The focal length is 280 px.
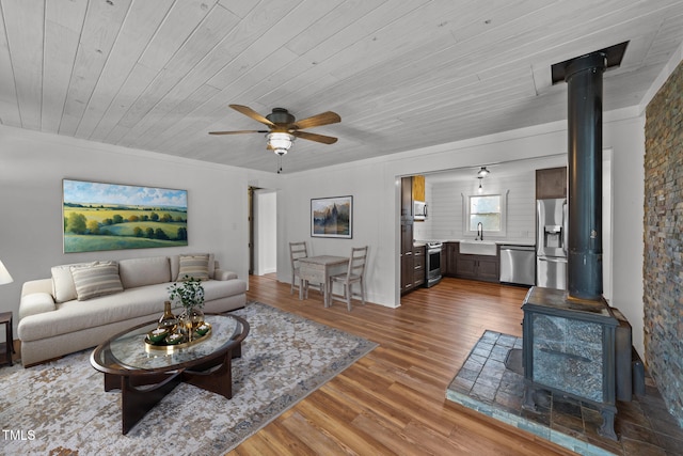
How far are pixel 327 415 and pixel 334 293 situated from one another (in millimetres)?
3358

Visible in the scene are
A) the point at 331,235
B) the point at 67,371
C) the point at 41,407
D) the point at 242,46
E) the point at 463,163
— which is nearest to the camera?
the point at 242,46

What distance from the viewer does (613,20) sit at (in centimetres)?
146

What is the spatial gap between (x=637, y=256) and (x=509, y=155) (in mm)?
1503

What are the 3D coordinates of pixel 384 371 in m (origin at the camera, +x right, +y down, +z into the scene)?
(0.40, 1.32, 2.56)

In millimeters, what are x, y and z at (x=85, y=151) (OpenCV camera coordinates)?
(-3386, -1018, 3664)

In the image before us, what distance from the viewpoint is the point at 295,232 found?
19.8 feet

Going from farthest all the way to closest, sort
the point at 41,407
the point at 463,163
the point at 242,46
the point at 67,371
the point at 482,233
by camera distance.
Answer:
1. the point at 482,233
2. the point at 463,163
3. the point at 67,371
4. the point at 41,407
5. the point at 242,46

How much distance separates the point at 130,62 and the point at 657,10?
9.96ft

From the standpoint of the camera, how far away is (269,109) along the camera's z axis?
2.54 metres

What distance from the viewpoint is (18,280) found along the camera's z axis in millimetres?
3215

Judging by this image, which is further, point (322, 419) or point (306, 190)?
point (306, 190)

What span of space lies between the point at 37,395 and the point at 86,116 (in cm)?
256

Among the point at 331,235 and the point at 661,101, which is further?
the point at 331,235

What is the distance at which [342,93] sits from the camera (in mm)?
2271

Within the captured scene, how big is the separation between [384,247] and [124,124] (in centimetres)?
378

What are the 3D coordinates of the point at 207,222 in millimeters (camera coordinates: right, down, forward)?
(-2397, -95, 4949)

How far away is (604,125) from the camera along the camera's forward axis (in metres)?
2.66

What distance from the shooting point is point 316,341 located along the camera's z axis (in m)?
3.17

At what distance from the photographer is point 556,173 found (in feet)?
16.3

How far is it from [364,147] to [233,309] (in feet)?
10.2

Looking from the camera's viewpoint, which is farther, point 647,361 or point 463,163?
point 463,163

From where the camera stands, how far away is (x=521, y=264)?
570cm
